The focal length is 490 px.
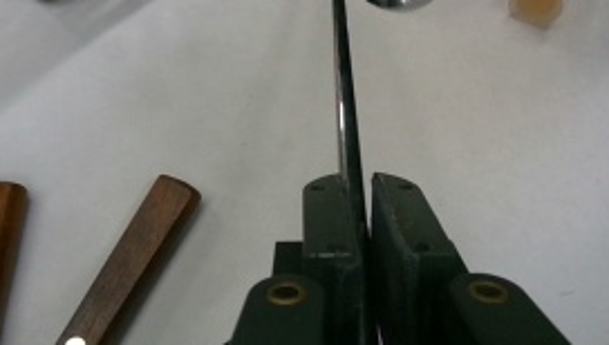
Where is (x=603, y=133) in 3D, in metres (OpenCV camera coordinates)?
(0.120, -0.016, 0.192)

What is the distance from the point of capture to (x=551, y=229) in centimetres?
17.7

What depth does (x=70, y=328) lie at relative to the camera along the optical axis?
151mm

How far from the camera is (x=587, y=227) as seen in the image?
17.8 cm

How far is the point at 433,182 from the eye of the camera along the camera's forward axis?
182mm

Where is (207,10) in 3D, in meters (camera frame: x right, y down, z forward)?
(-0.041, -0.068, 0.206)

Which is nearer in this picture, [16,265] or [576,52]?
[16,265]

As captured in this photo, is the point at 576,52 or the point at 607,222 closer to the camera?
the point at 607,222

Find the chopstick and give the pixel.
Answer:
[343, 81]

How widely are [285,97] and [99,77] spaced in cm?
7.3

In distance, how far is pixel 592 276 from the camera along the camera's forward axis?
0.171 m

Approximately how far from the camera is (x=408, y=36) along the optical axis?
205mm

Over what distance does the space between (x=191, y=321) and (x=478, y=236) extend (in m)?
0.105

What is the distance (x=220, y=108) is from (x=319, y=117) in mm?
38

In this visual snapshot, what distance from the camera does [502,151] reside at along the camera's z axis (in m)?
0.188

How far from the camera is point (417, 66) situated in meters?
0.200

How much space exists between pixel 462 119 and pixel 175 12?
12.6 centimetres

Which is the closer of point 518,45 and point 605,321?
point 605,321
